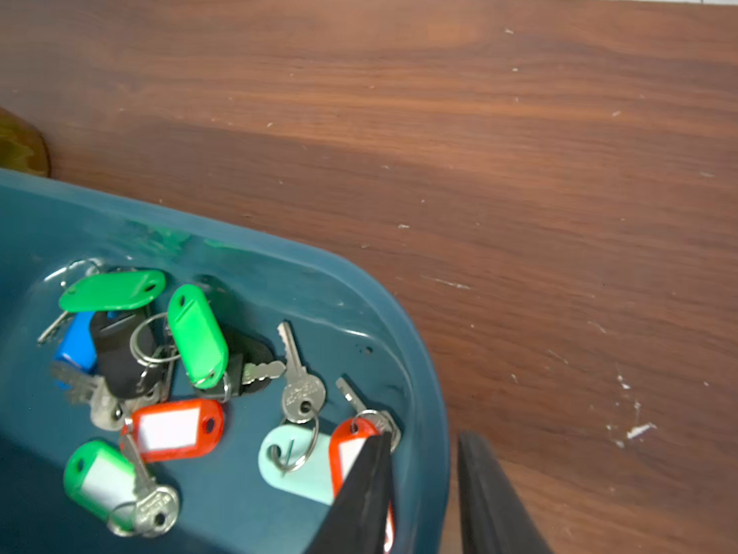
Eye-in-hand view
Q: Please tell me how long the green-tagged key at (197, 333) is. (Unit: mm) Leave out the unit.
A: 44
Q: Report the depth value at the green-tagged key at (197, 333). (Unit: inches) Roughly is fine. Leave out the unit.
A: 6
